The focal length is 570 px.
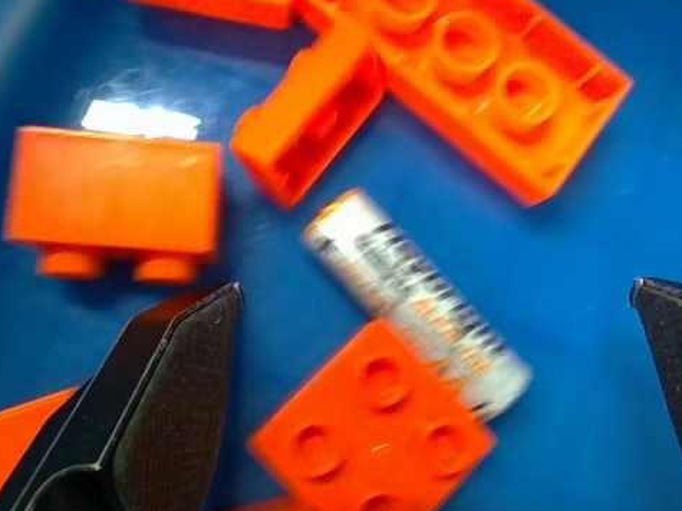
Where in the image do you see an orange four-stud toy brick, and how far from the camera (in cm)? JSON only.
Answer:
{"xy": [374, 439], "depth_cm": 9.2}

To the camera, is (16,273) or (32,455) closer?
(32,455)

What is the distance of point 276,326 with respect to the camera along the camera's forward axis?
4.19 inches

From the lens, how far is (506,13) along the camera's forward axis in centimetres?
11.5

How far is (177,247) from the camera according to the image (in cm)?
9.0

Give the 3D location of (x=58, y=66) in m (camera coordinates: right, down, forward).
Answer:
(-0.052, -0.035, 0.105)

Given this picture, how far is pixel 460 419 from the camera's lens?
0.095 meters

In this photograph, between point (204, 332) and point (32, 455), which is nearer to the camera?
point (32, 455)

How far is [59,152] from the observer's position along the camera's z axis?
0.289 feet

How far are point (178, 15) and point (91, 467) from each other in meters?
0.089

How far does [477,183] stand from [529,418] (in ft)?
0.160

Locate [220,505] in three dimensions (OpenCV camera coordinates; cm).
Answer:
(-2.1, 4.3, 9.7)

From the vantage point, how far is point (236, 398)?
0.102 meters

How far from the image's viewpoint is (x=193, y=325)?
0.080 m

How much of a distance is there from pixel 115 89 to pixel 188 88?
0.53 inches

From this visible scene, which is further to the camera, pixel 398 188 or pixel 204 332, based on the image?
pixel 398 188

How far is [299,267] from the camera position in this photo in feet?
0.359

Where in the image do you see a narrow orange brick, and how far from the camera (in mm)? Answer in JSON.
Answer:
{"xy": [309, 106], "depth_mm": 99}
